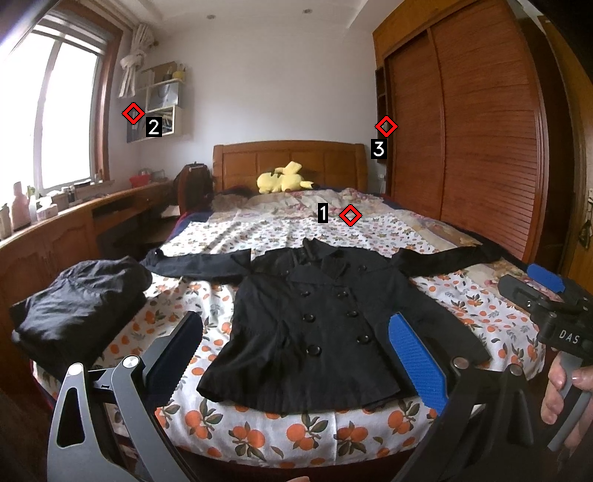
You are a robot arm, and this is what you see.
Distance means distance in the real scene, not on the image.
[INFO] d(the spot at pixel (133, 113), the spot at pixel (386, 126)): 238cm
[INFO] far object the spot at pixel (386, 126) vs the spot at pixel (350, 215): the spot at pixel (386, 126)
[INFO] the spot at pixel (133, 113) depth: 149cm
